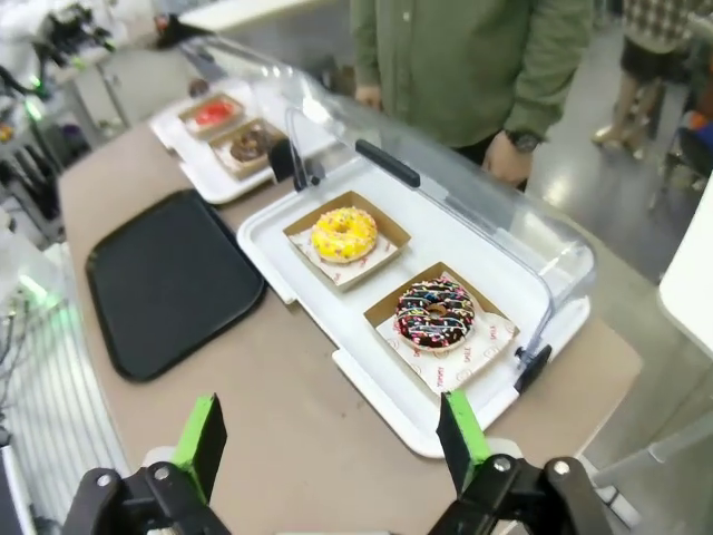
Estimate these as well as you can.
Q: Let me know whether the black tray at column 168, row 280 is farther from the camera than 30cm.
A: Yes.
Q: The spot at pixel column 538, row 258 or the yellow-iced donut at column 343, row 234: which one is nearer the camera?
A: The spot at pixel column 538, row 258, by the look of it.
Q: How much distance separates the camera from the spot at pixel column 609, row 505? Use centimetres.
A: Looks like 80.3cm.
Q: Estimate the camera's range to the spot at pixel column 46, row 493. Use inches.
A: Somewhere near 20.0in.
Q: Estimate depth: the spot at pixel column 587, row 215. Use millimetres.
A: 1455mm or so.
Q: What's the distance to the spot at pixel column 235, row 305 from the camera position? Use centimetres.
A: I'd say 56.0cm.
